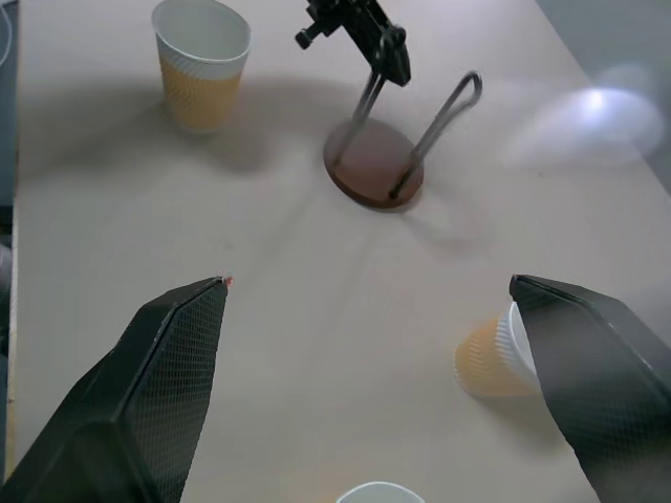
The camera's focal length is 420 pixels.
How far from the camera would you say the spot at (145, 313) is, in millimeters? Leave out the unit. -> 75
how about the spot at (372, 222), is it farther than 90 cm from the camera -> nope
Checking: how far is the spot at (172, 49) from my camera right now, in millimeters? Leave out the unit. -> 299
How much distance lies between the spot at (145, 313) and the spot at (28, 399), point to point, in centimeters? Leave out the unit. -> 23.4
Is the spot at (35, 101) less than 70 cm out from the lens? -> yep
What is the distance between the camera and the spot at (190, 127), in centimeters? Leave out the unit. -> 36.3
